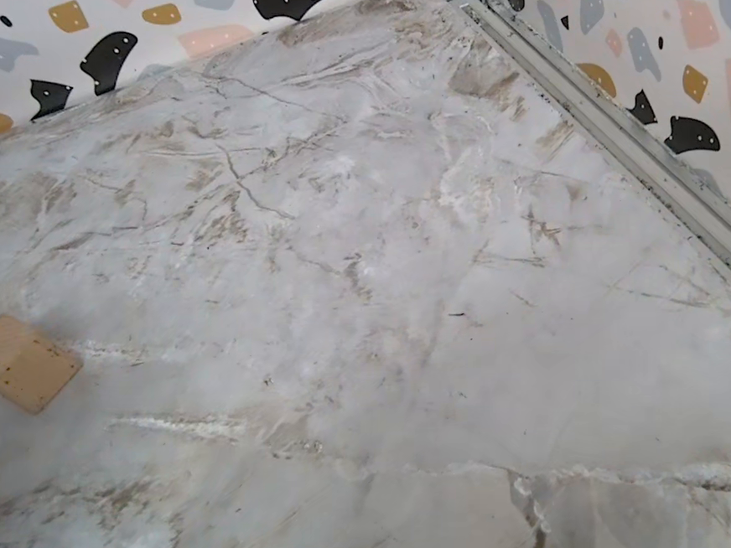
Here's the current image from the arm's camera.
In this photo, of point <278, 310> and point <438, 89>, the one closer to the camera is point <278, 310>.
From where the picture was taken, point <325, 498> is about 249 millimeters away.
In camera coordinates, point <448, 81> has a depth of 410 millimeters.
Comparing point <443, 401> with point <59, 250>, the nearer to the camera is point <443, 401>.
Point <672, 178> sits 358 millimeters from the camera.
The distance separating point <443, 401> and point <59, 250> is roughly 262 millimeters.
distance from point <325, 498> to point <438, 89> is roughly 273 millimeters
